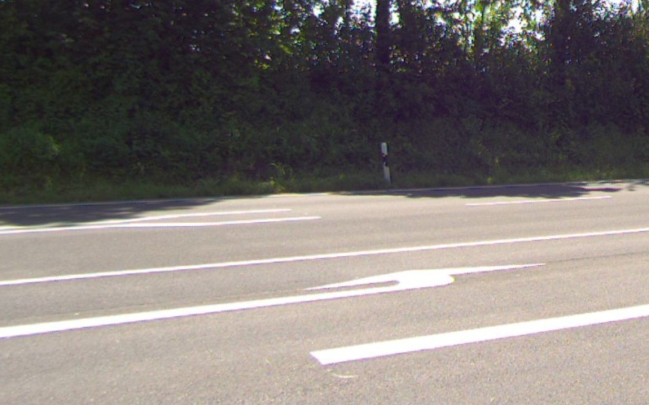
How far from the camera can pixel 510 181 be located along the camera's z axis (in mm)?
16288

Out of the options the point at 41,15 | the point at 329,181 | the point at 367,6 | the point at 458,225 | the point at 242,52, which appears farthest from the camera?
the point at 367,6

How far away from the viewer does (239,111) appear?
2001cm

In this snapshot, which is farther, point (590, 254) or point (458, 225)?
point (458, 225)

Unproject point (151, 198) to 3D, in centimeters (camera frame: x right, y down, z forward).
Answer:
(-268, -11, 1378)

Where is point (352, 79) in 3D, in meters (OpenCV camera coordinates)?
(0.73, -3.10, 21.13)

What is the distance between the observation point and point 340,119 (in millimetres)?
20507

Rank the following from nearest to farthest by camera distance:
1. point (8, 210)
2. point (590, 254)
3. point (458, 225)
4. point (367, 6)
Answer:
point (590, 254), point (458, 225), point (8, 210), point (367, 6)

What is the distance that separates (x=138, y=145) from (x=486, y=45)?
34.6 ft

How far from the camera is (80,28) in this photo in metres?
19.5

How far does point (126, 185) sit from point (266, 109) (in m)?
5.40

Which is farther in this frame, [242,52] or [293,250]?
[242,52]

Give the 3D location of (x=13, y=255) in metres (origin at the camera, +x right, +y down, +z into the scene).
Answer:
(-2.82, 0.44, 8.32)

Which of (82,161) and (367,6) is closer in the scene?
(82,161)

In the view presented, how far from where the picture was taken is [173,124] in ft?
61.4

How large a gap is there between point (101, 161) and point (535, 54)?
1284 centimetres

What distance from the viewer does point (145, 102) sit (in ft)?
63.3

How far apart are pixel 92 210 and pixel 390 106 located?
10.6m

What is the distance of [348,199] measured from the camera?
12.8m

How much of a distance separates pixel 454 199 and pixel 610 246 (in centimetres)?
444

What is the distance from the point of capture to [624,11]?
84.6 feet

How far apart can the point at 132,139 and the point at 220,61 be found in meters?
3.18

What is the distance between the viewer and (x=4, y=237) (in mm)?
9338
